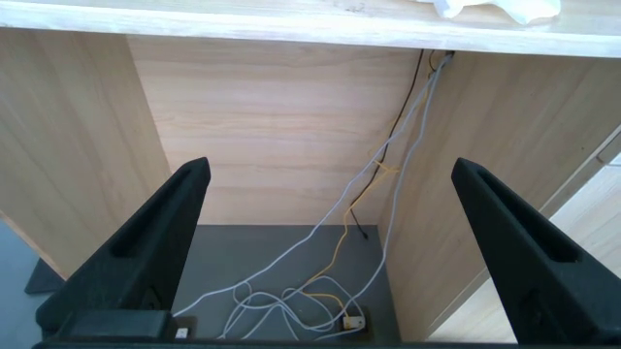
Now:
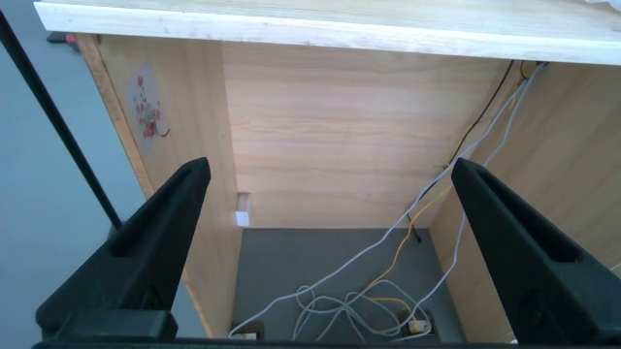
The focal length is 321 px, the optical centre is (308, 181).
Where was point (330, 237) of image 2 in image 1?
[275, 233]
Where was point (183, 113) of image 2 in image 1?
[42, 104]
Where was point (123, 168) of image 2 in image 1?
hidden
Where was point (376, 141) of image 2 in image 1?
[303, 135]
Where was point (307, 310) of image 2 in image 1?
[241, 306]
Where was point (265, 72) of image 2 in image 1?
[176, 67]
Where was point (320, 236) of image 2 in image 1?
[265, 232]
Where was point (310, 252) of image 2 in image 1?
[252, 248]
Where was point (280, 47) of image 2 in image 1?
[186, 43]
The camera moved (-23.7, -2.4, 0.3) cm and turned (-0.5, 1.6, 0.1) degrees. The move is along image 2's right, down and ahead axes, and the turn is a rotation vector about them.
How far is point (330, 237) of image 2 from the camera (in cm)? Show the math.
In image 1: (275, 233)
Lens distortion: small
Corrected for the turn = (275, 233) rotated by (0.5, -1.6, -0.1) degrees = (266, 230)
Shift in x = 266 − 330 = -64 px
Pixels from centre = 266 − 308 = -42 px
Depth = (focal length × move right − pixels from centre × move ahead) ÷ shift = (321 × (-23.7) − (-42) × 0.3) ÷ (-64) = (-7607.7 − (-12.6)) ÷ (-64) = -7595.1 ÷ (-64) = 118.7 cm
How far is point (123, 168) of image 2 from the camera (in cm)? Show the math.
In image 1: hidden, so can't triangulate
Depth by eye ≈ 135.1 cm
